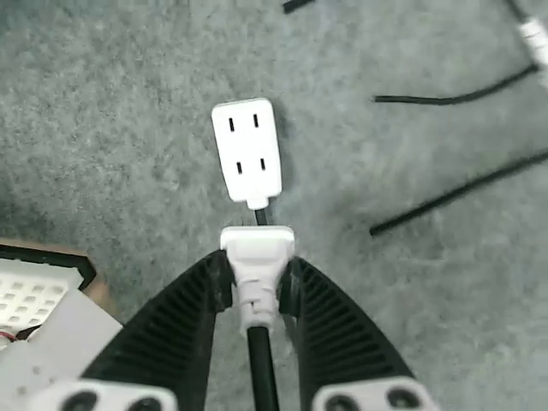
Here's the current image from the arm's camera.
Prompt: Depth of the loose outlet block @ 246,150 from the viewer?
Response: About 8 inches.

Prompt: Could you estimate how far the spot at pixel 262,312 is from the camera?
Response: Looks like 5 inches.

Prompt: Work out how far the spot at pixel 106,68 is from the camera's viewpoint.
Response: Roughly 8 inches.

